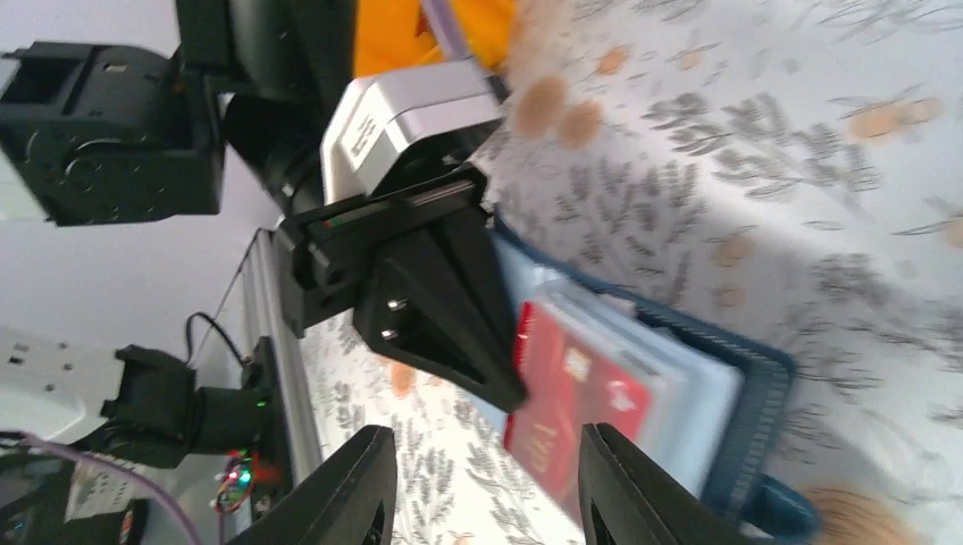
Homework: in the wrist camera image, how far above or below the gripper axis is the card holder located at (744, 494)? In centimetres, please. Roughly is fine.
You need 4 cm down.
How far left or right should I steer the arm to line up with the card holder located at (744, 494)? In centimetres, please. Roughly is fine.
Best guess: 7 cm right.
how far do the fingers have to go forward to get to the card holder located at (744, 494)
In centimetres, please. Roughly is fine.
It's 3 cm.
